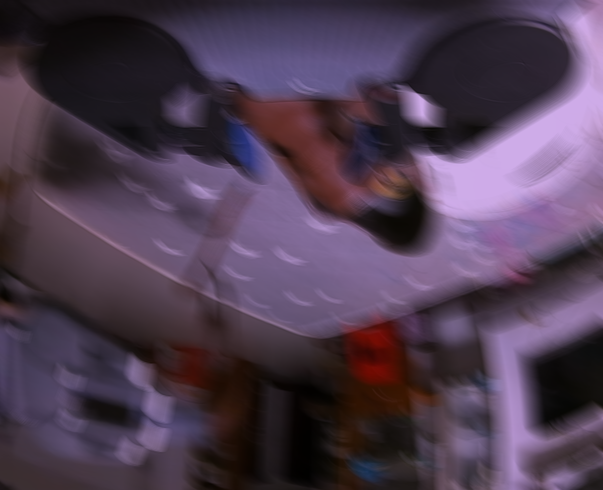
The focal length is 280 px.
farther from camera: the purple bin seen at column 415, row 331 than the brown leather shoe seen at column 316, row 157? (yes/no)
yes
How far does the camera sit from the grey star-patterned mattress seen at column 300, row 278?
0.48 m
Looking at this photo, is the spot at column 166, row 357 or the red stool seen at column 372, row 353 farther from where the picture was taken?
the spot at column 166, row 357
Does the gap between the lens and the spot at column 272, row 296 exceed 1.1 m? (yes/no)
no
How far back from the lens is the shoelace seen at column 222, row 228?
0.37 m
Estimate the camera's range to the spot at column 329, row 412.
3.83 m
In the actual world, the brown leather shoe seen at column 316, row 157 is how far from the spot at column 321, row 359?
2.50 m
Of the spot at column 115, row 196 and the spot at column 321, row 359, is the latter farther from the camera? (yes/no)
yes
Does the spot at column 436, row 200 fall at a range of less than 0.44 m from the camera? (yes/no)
yes
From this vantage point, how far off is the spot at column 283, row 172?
0.30 m
